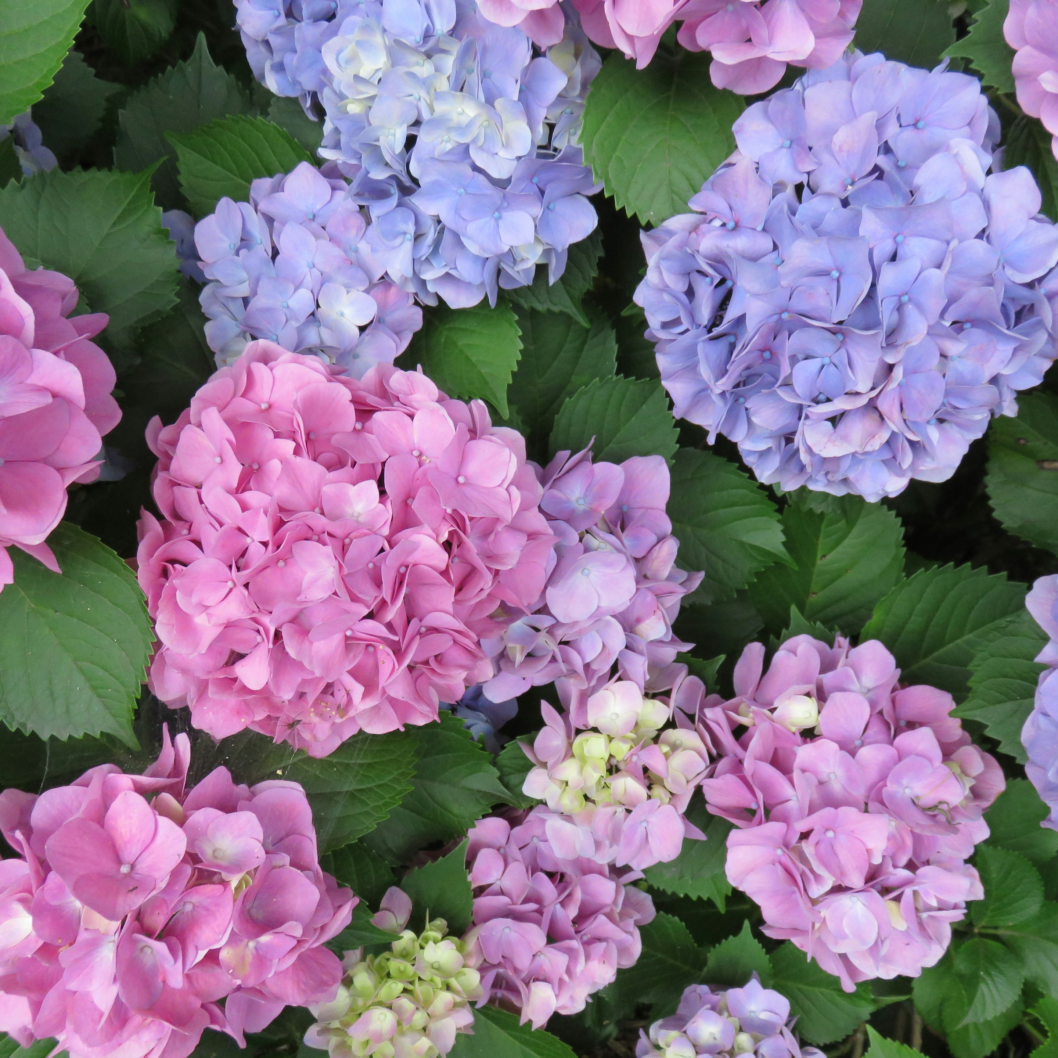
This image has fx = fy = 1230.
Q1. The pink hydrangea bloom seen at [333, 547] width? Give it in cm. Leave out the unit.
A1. 15.1

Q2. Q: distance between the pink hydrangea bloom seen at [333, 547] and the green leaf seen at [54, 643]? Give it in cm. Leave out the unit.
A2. 11.3

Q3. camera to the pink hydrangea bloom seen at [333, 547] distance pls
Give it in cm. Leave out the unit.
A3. 44.0

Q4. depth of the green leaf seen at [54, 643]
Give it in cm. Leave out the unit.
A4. 45.6

